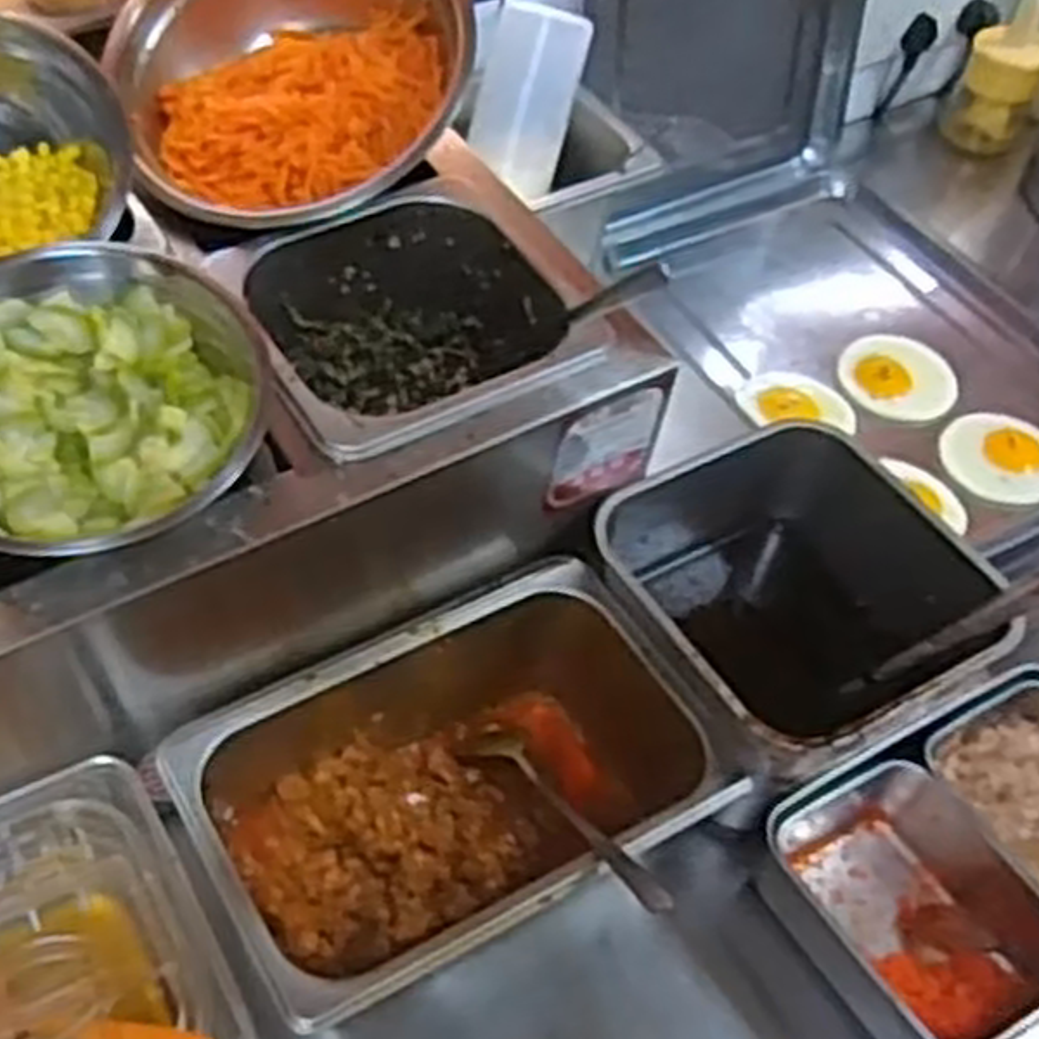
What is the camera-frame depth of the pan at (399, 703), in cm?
68.3
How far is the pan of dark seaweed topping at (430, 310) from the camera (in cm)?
70.8
